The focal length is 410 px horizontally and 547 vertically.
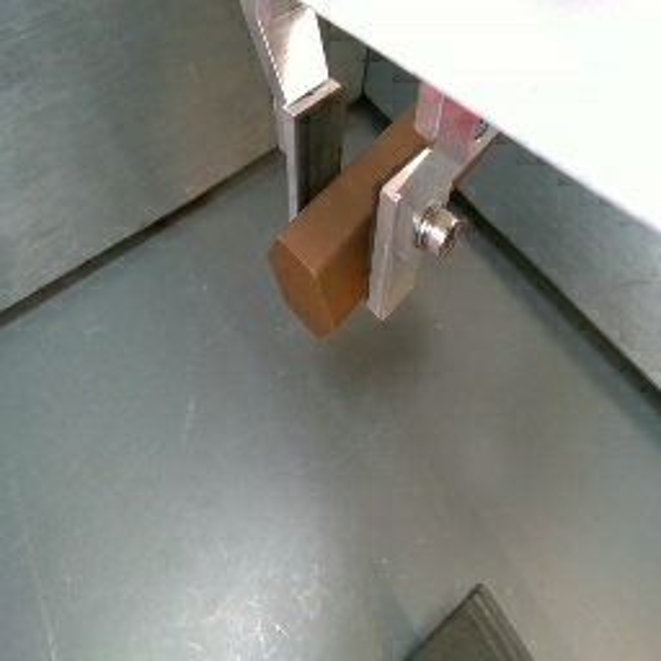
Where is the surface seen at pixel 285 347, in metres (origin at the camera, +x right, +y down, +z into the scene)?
(-0.019, 0.005, 0.204)

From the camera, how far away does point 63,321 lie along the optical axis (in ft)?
0.694

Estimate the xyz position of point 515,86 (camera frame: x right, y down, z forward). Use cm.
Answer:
(3.3, -3.2, 6.8)

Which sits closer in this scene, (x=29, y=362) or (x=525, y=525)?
(x=525, y=525)

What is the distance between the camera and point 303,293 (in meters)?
0.140

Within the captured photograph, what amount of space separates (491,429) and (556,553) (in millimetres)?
44

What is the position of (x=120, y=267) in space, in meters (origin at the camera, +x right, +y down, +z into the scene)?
(-0.114, -0.028, 0.226)

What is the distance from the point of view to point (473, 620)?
12.3cm

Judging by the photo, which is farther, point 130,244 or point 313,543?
point 130,244

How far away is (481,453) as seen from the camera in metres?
0.180

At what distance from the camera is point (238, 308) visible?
21.4 centimetres

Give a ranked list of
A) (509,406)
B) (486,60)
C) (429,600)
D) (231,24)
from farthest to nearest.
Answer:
(231,24)
(509,406)
(429,600)
(486,60)

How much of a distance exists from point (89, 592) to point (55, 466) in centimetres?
4.7

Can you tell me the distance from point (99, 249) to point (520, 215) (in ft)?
0.750

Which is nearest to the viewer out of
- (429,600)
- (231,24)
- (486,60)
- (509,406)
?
(486,60)

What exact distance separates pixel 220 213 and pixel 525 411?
0.604 feet

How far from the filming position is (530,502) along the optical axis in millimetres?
171

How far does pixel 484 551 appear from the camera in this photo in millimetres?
163

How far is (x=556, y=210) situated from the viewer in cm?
20.5

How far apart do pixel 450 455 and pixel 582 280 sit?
95 millimetres

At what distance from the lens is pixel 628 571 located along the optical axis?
159mm

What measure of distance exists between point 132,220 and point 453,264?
180mm

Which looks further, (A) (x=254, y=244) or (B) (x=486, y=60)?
(A) (x=254, y=244)
